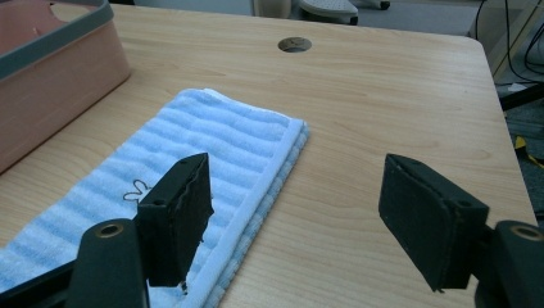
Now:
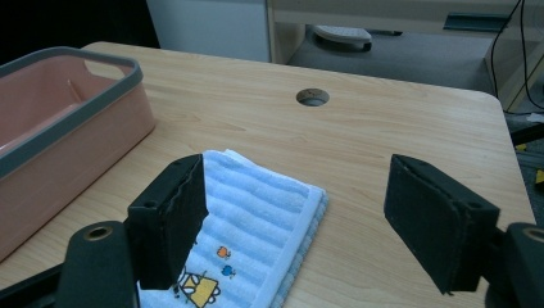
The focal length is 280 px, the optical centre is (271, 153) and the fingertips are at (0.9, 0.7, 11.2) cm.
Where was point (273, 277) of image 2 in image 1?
[252, 199]
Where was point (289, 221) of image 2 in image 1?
[268, 149]
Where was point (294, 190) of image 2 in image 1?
[274, 121]
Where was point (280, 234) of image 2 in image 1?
[259, 160]
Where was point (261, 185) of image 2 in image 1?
[240, 118]
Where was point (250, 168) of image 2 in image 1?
[229, 104]
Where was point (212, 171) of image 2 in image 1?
[189, 107]
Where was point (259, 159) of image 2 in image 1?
[239, 100]
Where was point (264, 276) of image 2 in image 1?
[243, 197]
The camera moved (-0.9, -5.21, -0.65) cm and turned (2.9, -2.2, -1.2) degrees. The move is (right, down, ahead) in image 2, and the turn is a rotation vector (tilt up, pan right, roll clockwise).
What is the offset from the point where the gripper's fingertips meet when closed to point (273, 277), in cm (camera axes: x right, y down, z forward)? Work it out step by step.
Match in image 1: (252, 199)
Lens distortion: small
Without the rotation = (252, 199) rotated by (-2.9, 2.2, 1.2) degrees = (262, 213)
Disparity in y = 213 − 277 = -64 px
Pixels from centre = 213 − 153 = 60 px
Depth = (focal length × move down − pixels from centre × move ahead) / disparity = (280 × (-5.21) − 60 × (-0.65)) / (-64) = (-1458.8 − (-39)) / (-64) = -1419.8 / (-64) = 22.2 cm
Right of the camera = (x − centre x) × depth / focal length = (273 − 271) × 22.2 / 280 = 0.2 cm
Down from the camera = (y − centre y) × depth / focal length = (277 − 153) × 22.2 / 280 = 9.8 cm
From the fingertips = (right, down, depth) − fingertips = (0.2, 9.8, 22.2) − (0.9, 0.7, 11.2) = (-0.7, 9.1, 11.0) cm
Is that point where the fingertips would close? no
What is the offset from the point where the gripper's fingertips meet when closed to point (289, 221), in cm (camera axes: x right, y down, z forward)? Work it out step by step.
Match in image 1: (268, 149)
Lens distortion: small
Without the rotation = (268, 149) rotated by (-2.9, 2.2, 1.2) degrees = (279, 163)
Disparity in y = 163 − 221 = -58 px
Pixels from centre = 163 − 153 = 10 px
Depth = (focal length × move down − pixels from centre × move ahead) / disparity = (280 × (-5.21) − 10 × (-0.65)) / (-58) = (-1458.8 − (-6.5)) / (-58) = -1452.3 / (-58) = 25.0 cm
Right of the camera = (x − centre x) × depth / focal length = (289 − 271) × 25.0 / 280 = 1.6 cm
Down from the camera = (y − centre y) × depth / focal length = (221 − 153) × 25.0 / 280 = 6.1 cm
From the fingertips = (right, down, depth) − fingertips = (1.6, 6.1, 25.0) − (0.9, 0.7, 11.2) = (0.7, 5.4, 13.8) cm
Is that point where the fingertips would close? no
